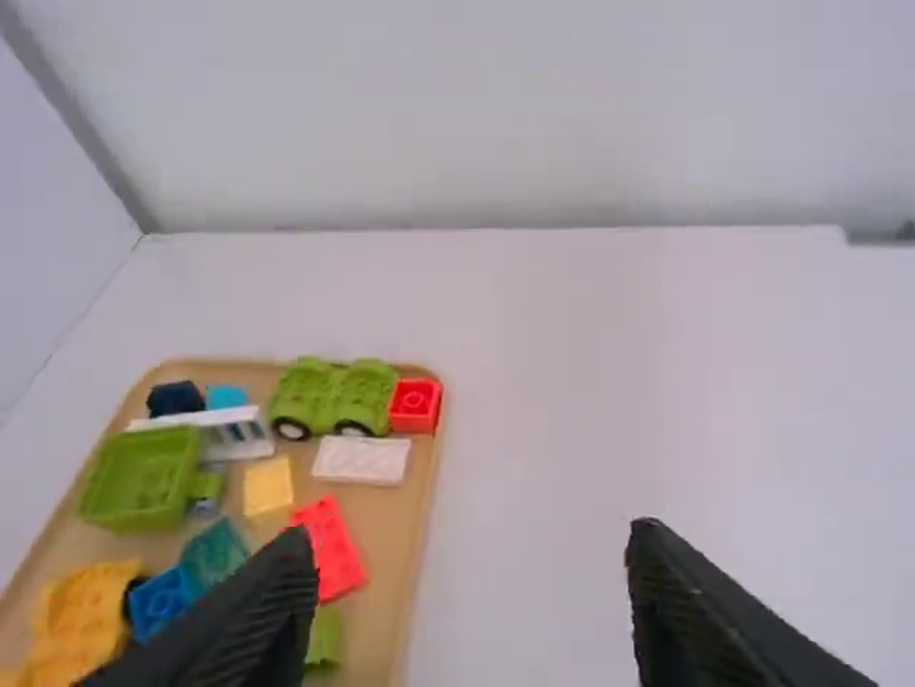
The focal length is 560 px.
> How far should I advance the hand so its fingertips are level with the red block @ (416, 405), in centimetres? Answer in JSON.
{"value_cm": 27.2}
> How far should I advance the hand so its fingertips are level with the yellow block @ (268, 488), in centimetres? Answer in JSON.
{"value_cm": 22.4}
> How far should I advance the hand so its fingertips are level with the white brick, in centimetres? Answer in JSON.
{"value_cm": 24.4}
> I need to line up with the white brick. How far sideways, in centimetres? Answer in JSON. Positive means right.
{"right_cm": -7.6}
> to reach the red block @ (416, 405) do the jaws go right? Answer in JSON.
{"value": false}
